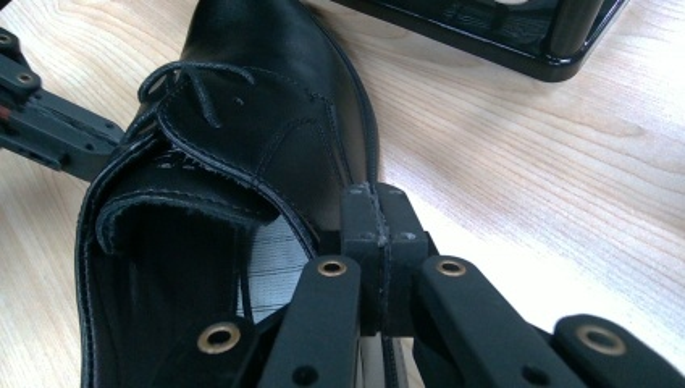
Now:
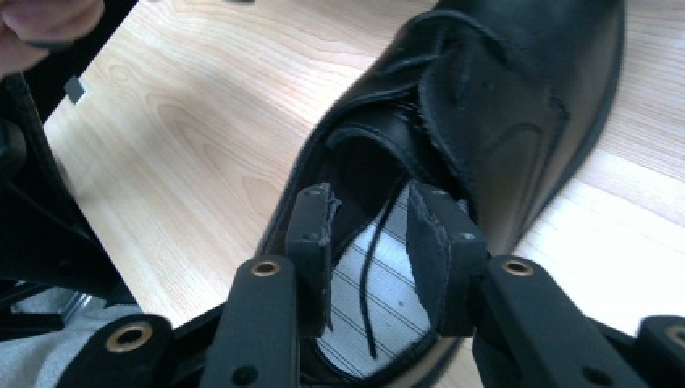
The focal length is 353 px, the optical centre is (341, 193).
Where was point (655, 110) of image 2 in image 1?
[484, 193]
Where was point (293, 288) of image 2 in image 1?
on the gripper
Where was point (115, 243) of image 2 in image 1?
out of view
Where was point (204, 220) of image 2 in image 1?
[33, 258]
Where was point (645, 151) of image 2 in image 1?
[469, 236]
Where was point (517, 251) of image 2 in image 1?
hidden
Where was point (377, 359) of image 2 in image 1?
out of view
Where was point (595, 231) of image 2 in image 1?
hidden
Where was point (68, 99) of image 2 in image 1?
out of view
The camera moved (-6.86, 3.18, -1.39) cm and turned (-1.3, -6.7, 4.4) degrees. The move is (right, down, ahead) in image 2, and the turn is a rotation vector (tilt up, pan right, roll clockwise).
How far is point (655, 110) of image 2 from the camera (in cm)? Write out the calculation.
Same point in image 1: (484, 193)
Lens distortion: small
With the camera's turn undone = (484, 193) rotated by (1.3, 6.7, -4.4) degrees = (534, 172)
Parallax in x = 534 − 655 = -121 px
Pixels from centre = 534 − 341 = 193 px
Depth = (focal length × move right − pixels from centre × move ahead) ÷ parallax = (353 × (-6.86) − 193 × (-1.39)) ÷ (-121) = (-2421.58 − (-268.27)) ÷ (-121) = -2153.31 ÷ (-121) = 17.8 cm
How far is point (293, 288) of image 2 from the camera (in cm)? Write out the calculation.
Same point in image 1: it moves with the camera, so can't triangulate
Depth by eye ≈ 6.5 cm
